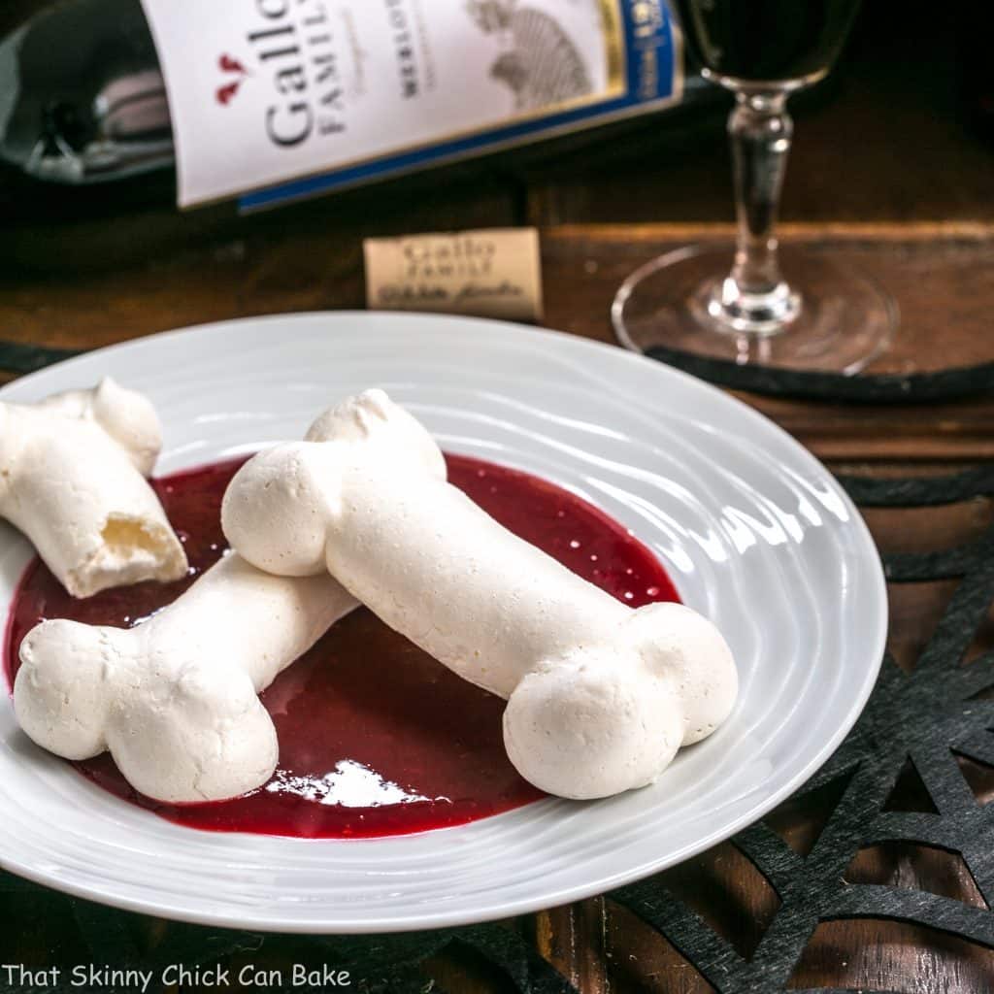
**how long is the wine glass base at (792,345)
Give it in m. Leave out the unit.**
0.069

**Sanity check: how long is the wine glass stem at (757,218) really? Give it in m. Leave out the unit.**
0.058

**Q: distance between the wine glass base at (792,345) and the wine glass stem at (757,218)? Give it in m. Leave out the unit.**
0.032

